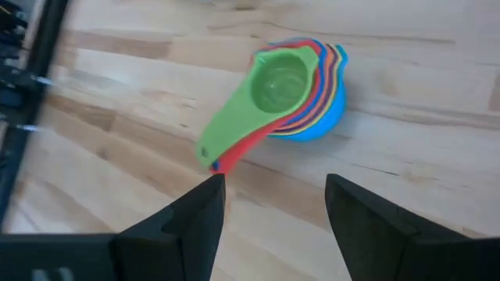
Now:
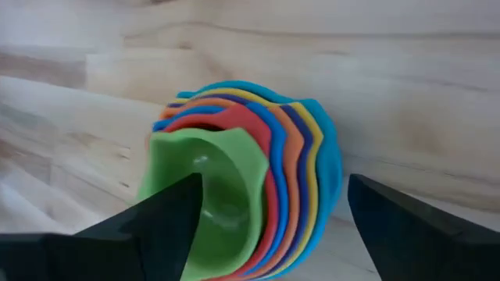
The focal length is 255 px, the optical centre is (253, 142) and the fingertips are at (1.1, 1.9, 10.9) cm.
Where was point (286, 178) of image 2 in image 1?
[328, 70]
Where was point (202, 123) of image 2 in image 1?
[289, 46]
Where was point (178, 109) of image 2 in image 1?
[272, 45]
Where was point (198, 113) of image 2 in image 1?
[288, 43]
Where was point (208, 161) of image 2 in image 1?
[283, 69]
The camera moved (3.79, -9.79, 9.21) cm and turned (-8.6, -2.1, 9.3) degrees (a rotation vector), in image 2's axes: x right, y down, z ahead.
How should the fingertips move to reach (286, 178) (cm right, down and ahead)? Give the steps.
Match in image 1: (328, 70)
Lens distortion: small
Corrected for the turn = (328, 70) rotated by (8.6, 2.1, -9.3) degrees = (326, 12)
Parallax in y = 12 − 178 = -166 px
Pixels from centre = 12 − 142 = -130 px
Depth = (focal length × move down − pixels from centre × move ahead) ÷ parallax = (255 × (-9.79) − (-130) × 9.21) ÷ (-166) = (-2496.45 − (-1197.3)) ÷ (-166) = -1299.15 ÷ (-166) = 7.8 cm
Right of the camera = (x − centre x) × depth ÷ focal length = (286 − 253) × 7.8 ÷ 255 = 1.0 cm
Down from the camera = (y − centre y) × depth ÷ focal length = (178 − 142) × 7.8 ÷ 255 = 1.1 cm
From the fingertips = (right, down, depth) − fingertips = (1.0, 1.1, 7.8) − (1.1, 1.9, 10.9) = (-0.1, -0.8, -3.1) cm
Would the fingertips close on that exact spot? maybe
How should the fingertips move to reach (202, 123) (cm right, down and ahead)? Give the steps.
Match in image 1: (289, 46)
Lens distortion: small
Corrected for the turn = (289, 46) rotated by (8.6, 2.1, -9.3) degrees = (281, -7)
Parallax in y = -7 − 123 = -130 px
Pixels from centre = -7 − 142 = -149 px
Depth = (focal length × move down − pixels from centre × move ahead) ÷ parallax = (255 × (-9.79) − (-149) × 9.21) ÷ (-130) = (-2496.45 − (-1372.29)) ÷ (-130) = -1124.16 ÷ (-130) = 8.6 cm
Right of the camera = (x − centre x) × depth ÷ focal length = (202 − 253) × 8.6 ÷ 255 = -1.7 cm
Down from the camera = (y − centre y) × depth ÷ focal length = (123 − 142) × 8.6 ÷ 255 = -0.6 cm
From the fingertips = (right, down, depth) − fingertips = (-1.7, -0.6, 8.6) − (1.1, 1.9, 10.9) = (-2.8, -2.5, -2.3) cm
Would the fingertips close on that exact spot? no
